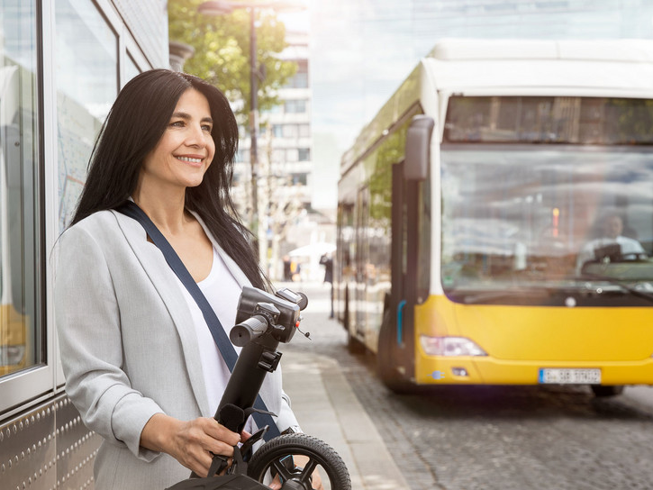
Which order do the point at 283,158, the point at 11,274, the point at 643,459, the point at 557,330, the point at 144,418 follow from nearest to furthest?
the point at 144,418
the point at 11,274
the point at 643,459
the point at 557,330
the point at 283,158

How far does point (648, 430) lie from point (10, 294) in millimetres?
6160

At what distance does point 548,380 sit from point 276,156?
184 ft

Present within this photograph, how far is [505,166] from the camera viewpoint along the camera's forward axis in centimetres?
788

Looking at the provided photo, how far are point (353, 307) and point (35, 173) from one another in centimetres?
1036

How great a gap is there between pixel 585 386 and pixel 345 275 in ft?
16.3

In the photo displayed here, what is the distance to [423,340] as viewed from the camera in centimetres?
783

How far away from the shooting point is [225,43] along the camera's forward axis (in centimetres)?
2113

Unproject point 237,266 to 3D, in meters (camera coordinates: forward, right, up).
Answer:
(2.18, -0.21, -0.05)

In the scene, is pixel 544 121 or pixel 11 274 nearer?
pixel 11 274

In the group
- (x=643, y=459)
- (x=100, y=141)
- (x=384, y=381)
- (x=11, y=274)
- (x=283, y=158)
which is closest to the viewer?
(x=100, y=141)

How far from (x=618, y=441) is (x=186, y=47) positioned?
6219 mm

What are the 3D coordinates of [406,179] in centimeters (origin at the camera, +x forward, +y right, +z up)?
(788, 69, 56)

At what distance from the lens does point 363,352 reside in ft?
48.3

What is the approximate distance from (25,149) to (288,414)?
155cm

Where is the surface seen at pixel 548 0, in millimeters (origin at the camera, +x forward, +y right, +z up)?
(37230, 9003, 9938)

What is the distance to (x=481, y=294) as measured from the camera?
7754 mm

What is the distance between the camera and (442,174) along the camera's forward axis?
7891 millimetres

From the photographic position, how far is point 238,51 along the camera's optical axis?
21.4 meters

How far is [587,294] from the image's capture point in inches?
304

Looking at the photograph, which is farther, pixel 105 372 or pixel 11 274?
pixel 11 274

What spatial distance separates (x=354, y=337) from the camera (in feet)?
45.3
